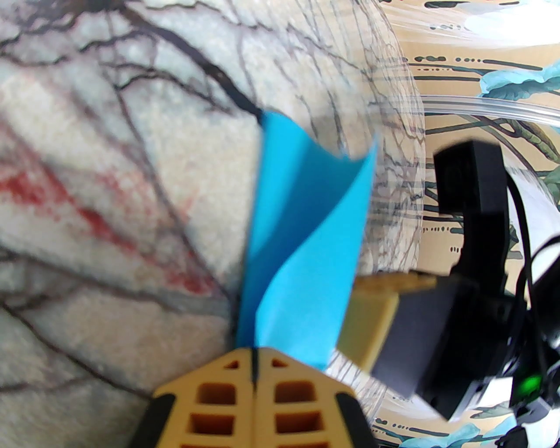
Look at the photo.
[request] Depth of pixel <116, 378> from the viewer? Answer in cm. Just the number.
[reply] 5.8
[request] how far pixel <306, 372> from pixel <116, 378>
Answer in cm. Just the number.
[reply] 5.0
[request] Depth ordering question: pixel <173, 240> in front of pixel <302, 91> relative to the camera? Reply YES or NO.
[reply] YES
